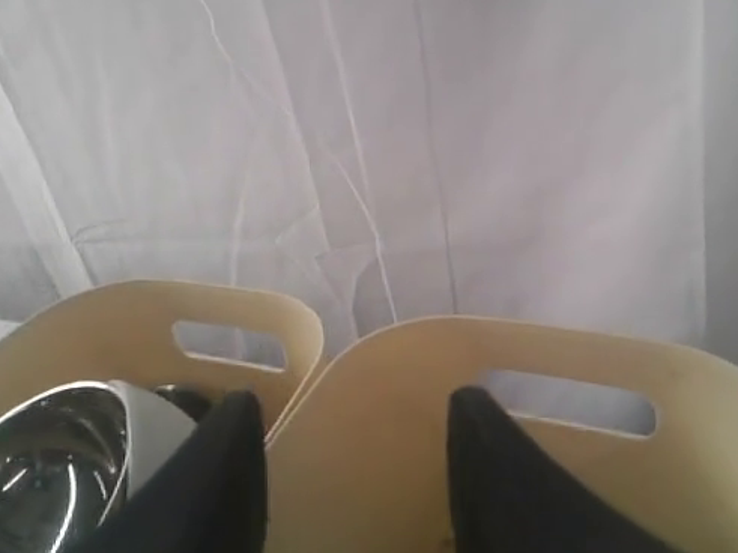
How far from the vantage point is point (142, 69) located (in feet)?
1.771

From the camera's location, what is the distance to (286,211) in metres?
0.558

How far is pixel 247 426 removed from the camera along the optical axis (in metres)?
0.102

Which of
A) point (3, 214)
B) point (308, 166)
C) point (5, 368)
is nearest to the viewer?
point (5, 368)

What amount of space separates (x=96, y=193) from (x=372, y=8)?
0.323m

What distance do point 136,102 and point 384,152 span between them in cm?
20.7

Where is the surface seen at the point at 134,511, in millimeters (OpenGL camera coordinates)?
(-25, -25, -81)

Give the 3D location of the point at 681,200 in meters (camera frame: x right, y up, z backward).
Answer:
(0.174, 0.043, -0.419)

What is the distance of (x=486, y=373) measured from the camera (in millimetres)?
335

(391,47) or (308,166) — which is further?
(308,166)

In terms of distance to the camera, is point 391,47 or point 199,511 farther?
point 391,47

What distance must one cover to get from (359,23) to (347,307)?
0.225m

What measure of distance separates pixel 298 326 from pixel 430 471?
0.093 metres

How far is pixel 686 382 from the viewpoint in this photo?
0.950 ft

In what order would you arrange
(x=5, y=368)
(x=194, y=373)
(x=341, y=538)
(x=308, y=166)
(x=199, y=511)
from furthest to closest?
1. (x=308, y=166)
2. (x=194, y=373)
3. (x=5, y=368)
4. (x=341, y=538)
5. (x=199, y=511)

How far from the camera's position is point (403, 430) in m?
0.347

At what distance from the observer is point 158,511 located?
3.17 inches

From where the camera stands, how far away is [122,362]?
430mm

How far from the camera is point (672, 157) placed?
16.15 inches

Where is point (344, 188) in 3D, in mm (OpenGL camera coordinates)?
(-17, 63, -524)

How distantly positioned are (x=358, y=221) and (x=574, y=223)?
6.06 inches

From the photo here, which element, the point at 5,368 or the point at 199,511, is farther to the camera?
the point at 5,368

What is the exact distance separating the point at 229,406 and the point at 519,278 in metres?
0.409
